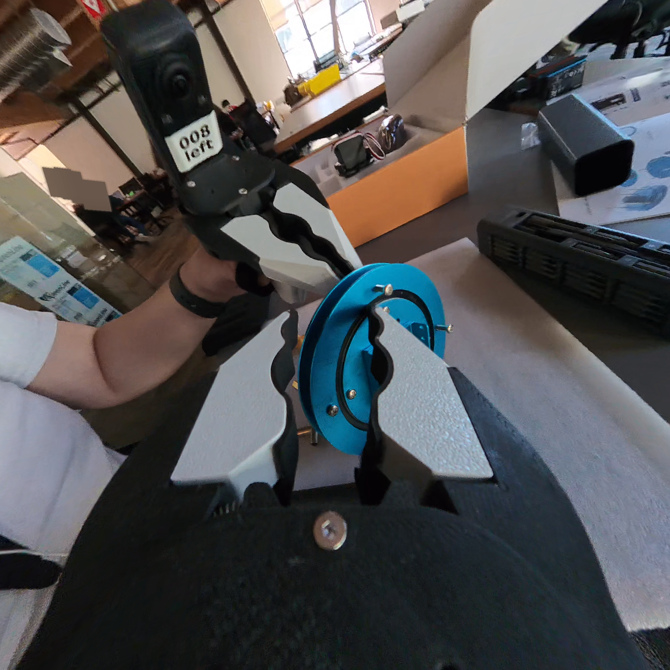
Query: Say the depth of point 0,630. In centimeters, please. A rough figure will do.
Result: ~19 centimeters.
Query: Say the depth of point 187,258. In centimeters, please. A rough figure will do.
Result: ~367 centimeters.
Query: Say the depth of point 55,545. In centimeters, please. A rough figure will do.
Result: ~24 centimeters.
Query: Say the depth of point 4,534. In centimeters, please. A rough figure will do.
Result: ~22 centimeters.
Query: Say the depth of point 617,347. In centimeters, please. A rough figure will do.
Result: ~19 centimeters.
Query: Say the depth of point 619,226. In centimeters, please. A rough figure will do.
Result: ~25 centimeters.
